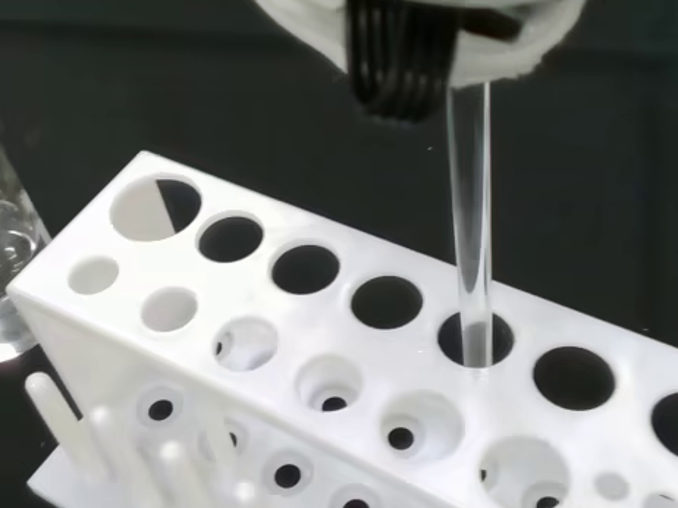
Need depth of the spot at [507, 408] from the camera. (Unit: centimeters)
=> 23.8 cm.
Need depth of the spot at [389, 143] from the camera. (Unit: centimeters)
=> 44.0 cm.
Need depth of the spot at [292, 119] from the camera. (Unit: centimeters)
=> 45.8 cm.
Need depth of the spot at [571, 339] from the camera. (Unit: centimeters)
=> 25.2 cm.
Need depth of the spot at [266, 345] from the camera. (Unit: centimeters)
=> 27.1 cm.
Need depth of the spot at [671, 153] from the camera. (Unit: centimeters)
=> 41.8 cm.
